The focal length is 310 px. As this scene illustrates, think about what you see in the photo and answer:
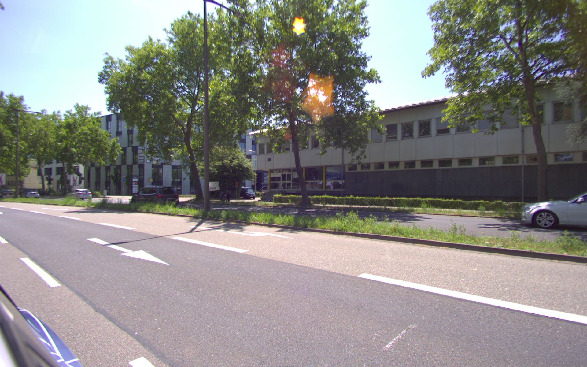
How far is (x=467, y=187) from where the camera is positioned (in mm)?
24644

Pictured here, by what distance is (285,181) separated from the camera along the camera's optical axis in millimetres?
38561

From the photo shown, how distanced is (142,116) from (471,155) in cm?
2937

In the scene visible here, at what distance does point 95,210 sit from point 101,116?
47.0 metres

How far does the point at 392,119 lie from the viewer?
28466 millimetres

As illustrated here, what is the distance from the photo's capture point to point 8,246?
811cm

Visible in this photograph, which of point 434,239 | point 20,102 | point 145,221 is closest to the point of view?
point 434,239

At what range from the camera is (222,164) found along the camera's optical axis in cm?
4399

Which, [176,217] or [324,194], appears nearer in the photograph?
[176,217]

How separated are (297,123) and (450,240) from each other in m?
18.7

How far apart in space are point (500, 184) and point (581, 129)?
19.9ft

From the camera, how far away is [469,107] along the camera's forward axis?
17122mm

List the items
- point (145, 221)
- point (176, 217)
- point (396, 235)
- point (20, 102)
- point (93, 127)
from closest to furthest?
point (396, 235)
point (145, 221)
point (176, 217)
point (20, 102)
point (93, 127)

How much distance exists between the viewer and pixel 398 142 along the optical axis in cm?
2805

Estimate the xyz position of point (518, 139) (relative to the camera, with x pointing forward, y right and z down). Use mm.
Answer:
(22061, 16575, -2993)

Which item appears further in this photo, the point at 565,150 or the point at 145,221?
the point at 565,150

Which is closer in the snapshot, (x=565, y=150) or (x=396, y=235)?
(x=396, y=235)

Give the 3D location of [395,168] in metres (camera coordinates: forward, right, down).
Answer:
(31.90, 11.09, -1.37)

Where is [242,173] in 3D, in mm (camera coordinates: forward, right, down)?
(45782, -7024, -1290)

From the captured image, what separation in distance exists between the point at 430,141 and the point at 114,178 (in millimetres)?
59235

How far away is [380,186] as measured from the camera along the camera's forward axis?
2956 centimetres

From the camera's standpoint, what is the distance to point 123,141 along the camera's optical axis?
219 feet

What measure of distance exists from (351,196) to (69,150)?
51948mm
